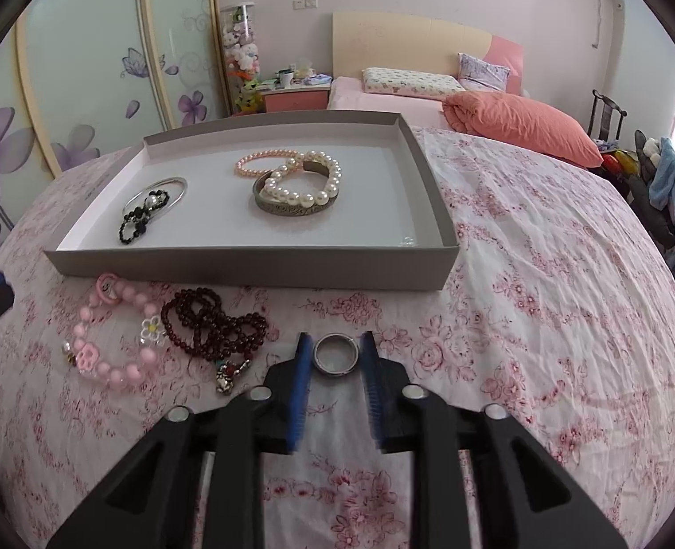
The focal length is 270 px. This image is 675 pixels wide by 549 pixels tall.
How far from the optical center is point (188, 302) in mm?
139

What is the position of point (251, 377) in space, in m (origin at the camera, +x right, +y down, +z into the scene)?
(-0.041, 0.049, 0.119)

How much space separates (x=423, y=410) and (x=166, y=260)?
0.144 metres

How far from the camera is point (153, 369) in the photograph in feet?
0.388

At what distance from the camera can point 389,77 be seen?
1.354 metres

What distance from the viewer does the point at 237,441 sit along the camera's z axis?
0.057 m

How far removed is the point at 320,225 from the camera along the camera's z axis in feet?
0.601

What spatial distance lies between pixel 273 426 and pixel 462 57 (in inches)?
87.77

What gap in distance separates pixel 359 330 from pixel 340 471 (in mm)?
69

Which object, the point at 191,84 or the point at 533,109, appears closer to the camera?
the point at 533,109

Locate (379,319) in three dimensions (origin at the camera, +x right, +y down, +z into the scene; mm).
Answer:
(21, 23, 139)

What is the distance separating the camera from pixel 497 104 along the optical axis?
0.785m

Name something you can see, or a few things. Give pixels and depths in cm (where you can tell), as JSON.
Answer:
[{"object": "black bead bracelet", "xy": [138, 219]}, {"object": "pearl bracelet", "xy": [310, 179]}, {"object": "thin pink bead bracelet", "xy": [248, 162]}, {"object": "metal cuff", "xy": [293, 210], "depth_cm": 18.6}, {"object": "dark red bead string", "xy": [213, 326]}, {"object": "grey tray", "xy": [248, 261], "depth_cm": 13.1}]

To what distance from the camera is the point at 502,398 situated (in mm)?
107

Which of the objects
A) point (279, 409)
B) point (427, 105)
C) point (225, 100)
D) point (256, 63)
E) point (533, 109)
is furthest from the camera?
point (225, 100)

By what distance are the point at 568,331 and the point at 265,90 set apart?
1.999m

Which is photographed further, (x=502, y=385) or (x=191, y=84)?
(x=191, y=84)

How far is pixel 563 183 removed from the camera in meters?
0.247
